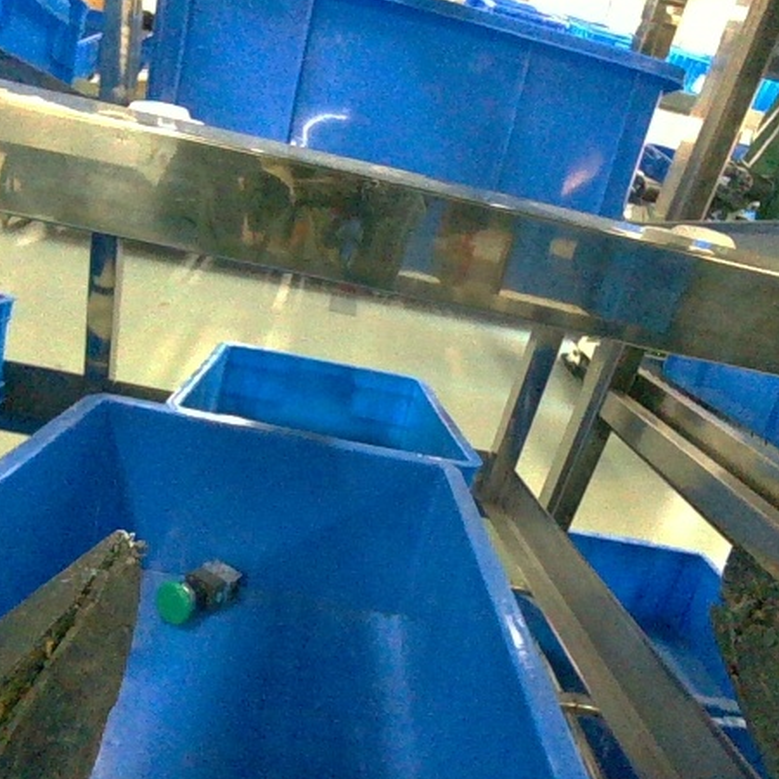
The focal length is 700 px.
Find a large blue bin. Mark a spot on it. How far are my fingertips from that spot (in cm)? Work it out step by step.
Where the fingertips would meet: pixel (424, 560), depth ≈ 10.1 cm
Large blue bin: pixel (354, 66), depth ≈ 58.5 cm
Ahead = object depth - fingertip depth = 58.5 - 10.1 = 48.4 cm
Right of the fingertips ≈ -1.7 cm
Down from the fingertips ≈ -30.8 cm
Total distance = √(ahead² + right² + down²) = √(48.4² + (-1.7)² + (-30.8)²) = 57.4 cm
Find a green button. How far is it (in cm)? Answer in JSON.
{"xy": [175, 603], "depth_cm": 60.6}
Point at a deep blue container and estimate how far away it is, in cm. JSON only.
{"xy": [373, 409], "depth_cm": 112.5}
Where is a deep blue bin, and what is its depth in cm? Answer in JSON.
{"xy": [373, 672], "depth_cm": 61.7}
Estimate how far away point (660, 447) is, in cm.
88.7
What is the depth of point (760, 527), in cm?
67.6
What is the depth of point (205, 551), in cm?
68.1
